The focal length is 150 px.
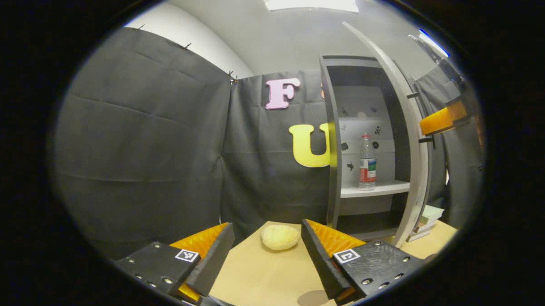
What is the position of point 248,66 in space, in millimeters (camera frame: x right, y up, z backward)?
(-485, 2053, -2460)

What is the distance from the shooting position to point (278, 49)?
1.914 m

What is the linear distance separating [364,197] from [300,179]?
0.428 meters

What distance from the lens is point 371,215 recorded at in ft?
1.807

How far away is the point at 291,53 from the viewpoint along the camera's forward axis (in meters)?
1.974

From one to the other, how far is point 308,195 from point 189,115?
3.270ft

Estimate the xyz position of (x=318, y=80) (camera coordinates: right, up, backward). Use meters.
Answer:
(0.400, 0.702, -1.048)

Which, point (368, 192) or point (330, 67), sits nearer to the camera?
point (368, 192)

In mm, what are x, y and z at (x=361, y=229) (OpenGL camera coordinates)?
(382, -369, -447)

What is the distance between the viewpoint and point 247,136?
1063 mm

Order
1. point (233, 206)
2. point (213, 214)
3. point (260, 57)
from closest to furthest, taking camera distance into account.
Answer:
1. point (213, 214)
2. point (233, 206)
3. point (260, 57)

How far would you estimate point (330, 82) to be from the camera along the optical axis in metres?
0.479

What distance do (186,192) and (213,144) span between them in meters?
0.443

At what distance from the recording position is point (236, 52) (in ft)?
6.503

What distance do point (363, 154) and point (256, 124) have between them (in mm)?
798

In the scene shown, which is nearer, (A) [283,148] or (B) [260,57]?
(A) [283,148]

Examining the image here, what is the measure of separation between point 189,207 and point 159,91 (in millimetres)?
834

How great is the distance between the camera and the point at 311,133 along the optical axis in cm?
93.2

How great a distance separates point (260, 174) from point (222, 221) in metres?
0.552

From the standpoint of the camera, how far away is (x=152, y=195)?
52.2 centimetres

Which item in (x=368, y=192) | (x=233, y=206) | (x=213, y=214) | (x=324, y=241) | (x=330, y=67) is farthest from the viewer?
(x=233, y=206)

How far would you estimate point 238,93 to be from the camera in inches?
46.93
